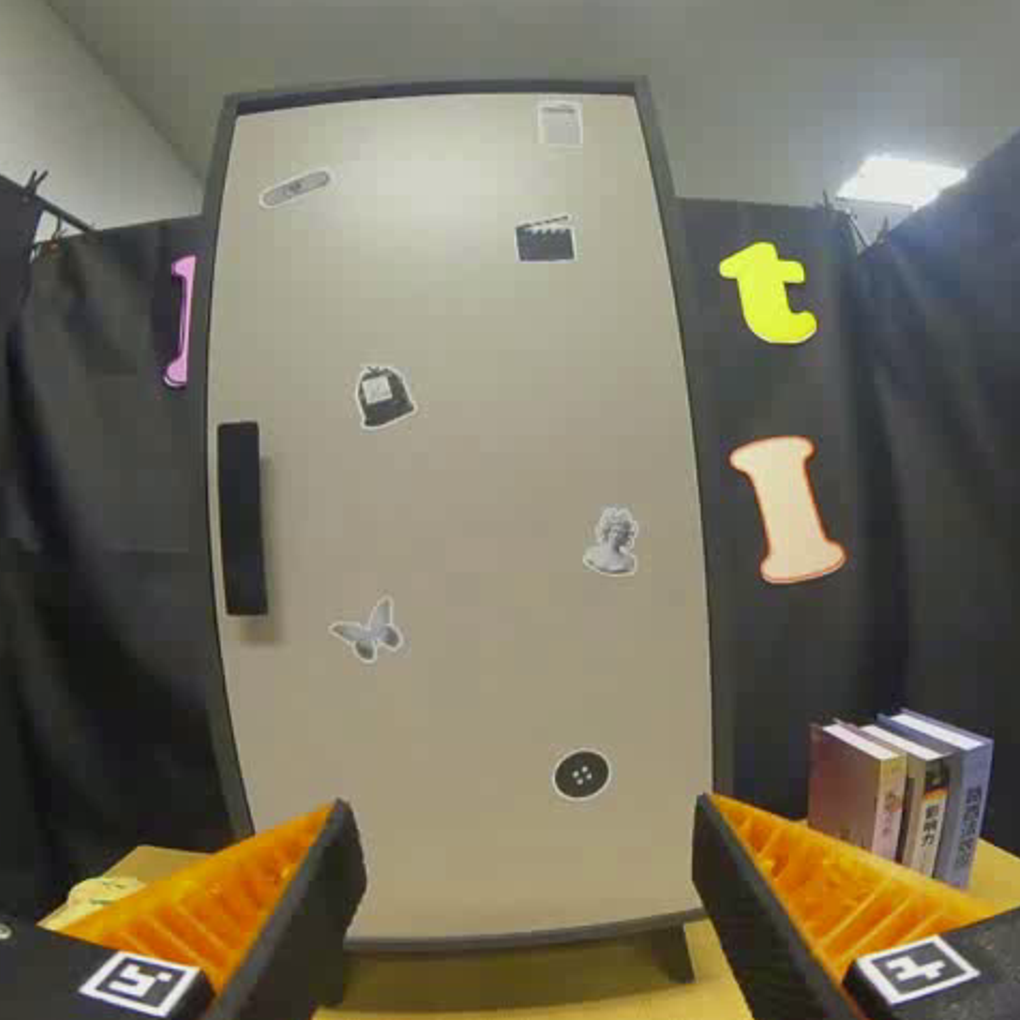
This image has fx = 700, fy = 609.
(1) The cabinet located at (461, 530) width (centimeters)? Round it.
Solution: 32
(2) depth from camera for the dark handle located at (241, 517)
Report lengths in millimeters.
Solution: 412
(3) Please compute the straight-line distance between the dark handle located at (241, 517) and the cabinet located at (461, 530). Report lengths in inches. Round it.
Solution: 6
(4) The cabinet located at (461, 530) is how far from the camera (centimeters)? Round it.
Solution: 44
